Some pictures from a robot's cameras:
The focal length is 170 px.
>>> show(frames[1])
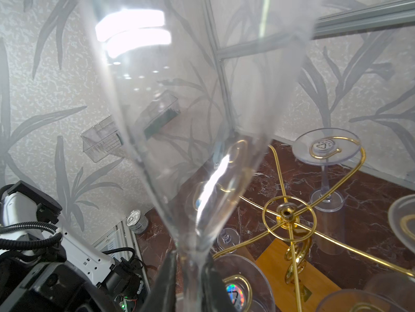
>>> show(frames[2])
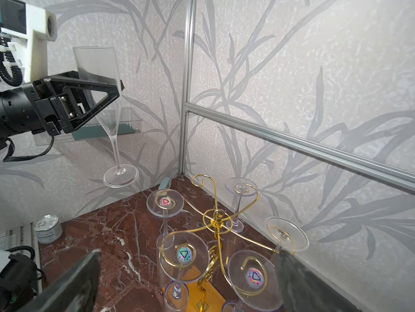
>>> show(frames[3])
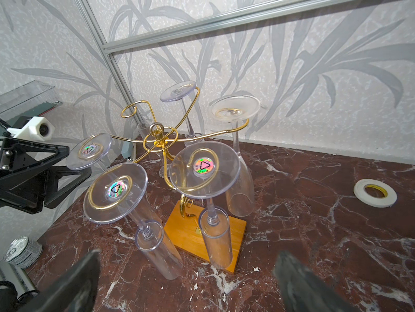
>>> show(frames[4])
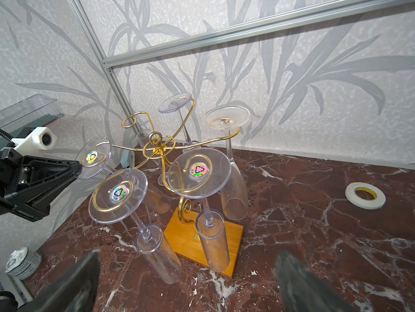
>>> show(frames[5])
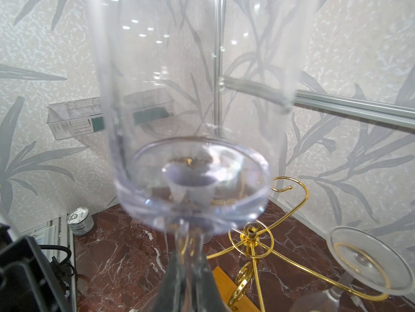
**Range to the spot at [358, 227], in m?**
It's 0.568 metres away.

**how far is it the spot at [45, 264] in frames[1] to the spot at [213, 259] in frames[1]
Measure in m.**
Roughly 0.137 metres in a straight line.

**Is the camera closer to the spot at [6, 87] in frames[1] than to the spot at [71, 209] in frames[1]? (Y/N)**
Y

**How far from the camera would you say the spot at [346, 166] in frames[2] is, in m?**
I'd say 0.561 metres.

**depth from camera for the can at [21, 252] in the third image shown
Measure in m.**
I'd estimate 0.466 metres.

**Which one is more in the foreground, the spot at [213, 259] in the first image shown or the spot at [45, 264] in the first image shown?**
the spot at [213, 259] in the first image shown

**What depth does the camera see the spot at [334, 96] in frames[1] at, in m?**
Depth: 0.562 metres.

